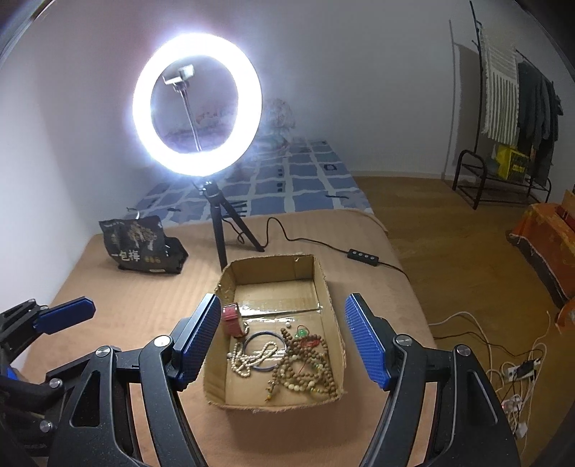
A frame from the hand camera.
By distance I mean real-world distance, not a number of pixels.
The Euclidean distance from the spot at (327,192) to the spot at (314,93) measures 38.5 inches.
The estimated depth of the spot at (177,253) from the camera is 18.6 inches.
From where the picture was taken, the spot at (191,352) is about 2.9 inches away.
